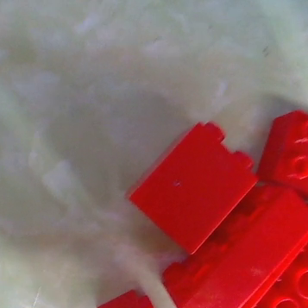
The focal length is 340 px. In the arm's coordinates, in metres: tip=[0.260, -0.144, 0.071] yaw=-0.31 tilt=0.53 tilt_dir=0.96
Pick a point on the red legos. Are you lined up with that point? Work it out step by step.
Red legos: pixel (247, 253)
Where the gripper would land: (133, 264)
Error right in the picture ≈ 0.041 m
Error up in the picture ≈ 0.010 m
Picture right, in the arm's axes = (cos(yaw), sin(yaw)) = (cos(-0.31), sin(-0.31)) = (0.952, -0.305)
Picture up, in the arm's axes = (-sin(yaw), cos(yaw)) = (0.305, 0.952)
Move = error right × picture right + error up × picture up = 0.041 × (0.952, -0.305) + 0.010 × (0.305, 0.952) = (0.042, -0.003) m
Target = tip + move = (0.260, -0.144) + (0.042, -0.003) = (0.302, -0.147) m
Distance to move = √(0.042² + (-0.003)²) = 0.042 m
Lined up (within 0.02 m)? 0.042 ≥ 0.02, so no
